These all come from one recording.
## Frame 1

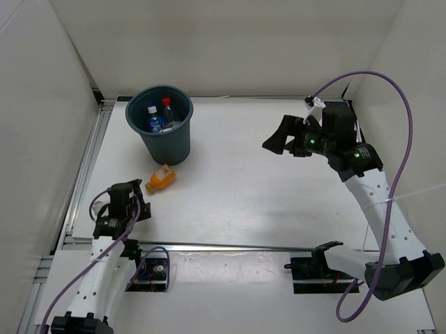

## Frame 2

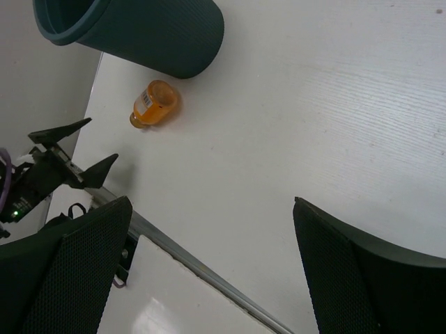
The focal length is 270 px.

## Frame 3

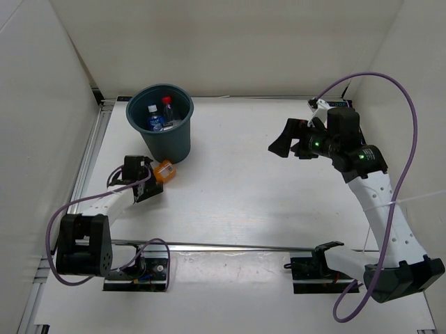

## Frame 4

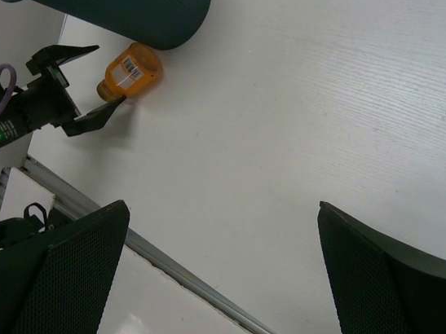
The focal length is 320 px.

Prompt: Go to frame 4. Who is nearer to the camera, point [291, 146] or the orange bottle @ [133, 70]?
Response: Point [291, 146]

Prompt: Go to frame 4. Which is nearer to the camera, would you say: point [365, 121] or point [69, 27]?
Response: Point [365, 121]

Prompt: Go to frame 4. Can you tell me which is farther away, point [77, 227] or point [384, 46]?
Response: Point [384, 46]

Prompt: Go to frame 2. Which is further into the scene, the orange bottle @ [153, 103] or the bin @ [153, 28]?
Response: The orange bottle

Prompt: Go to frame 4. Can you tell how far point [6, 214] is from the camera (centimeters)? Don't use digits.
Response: Seventy-nine centimetres

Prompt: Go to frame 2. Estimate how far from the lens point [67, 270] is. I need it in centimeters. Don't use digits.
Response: Nine centimetres

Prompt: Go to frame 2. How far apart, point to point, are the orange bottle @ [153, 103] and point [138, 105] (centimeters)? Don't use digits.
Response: Five centimetres

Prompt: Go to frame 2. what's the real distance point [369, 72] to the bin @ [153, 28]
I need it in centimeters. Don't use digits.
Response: Thirty-one centimetres

